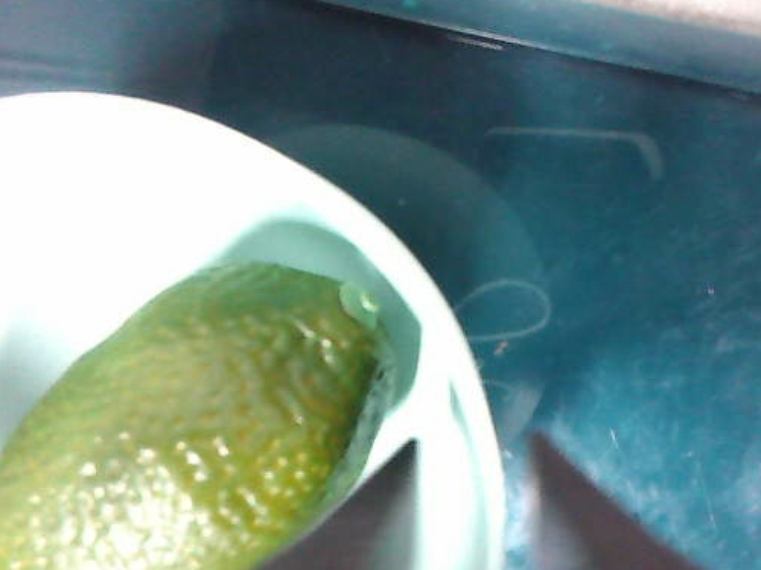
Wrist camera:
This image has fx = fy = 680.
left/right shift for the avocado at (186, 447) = 1.7 inches to the left
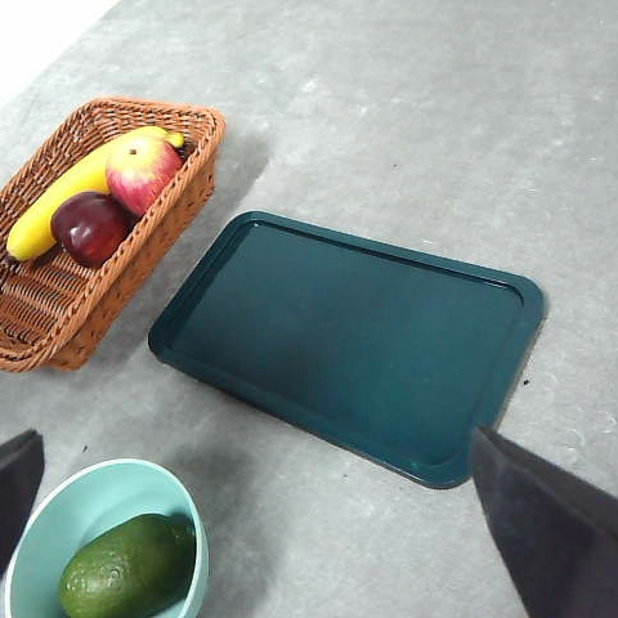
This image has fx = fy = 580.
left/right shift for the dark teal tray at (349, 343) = 2.7 inches to the right
